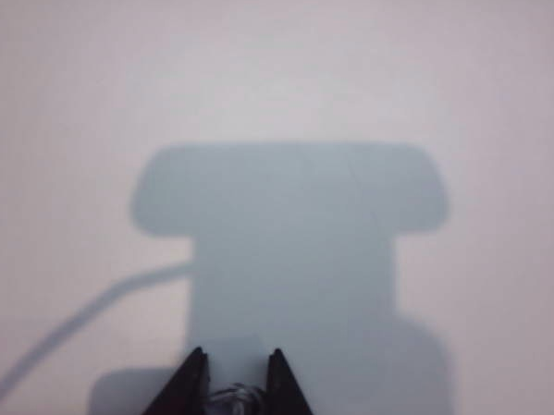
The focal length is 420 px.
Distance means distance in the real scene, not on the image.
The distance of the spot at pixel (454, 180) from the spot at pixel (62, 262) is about 105 millimetres.
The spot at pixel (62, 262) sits 108 millimetres from the camera.
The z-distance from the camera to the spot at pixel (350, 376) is 107 millimetres.
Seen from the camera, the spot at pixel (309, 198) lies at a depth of 112 millimetres.
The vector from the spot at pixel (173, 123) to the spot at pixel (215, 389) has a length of 69 millimetres.
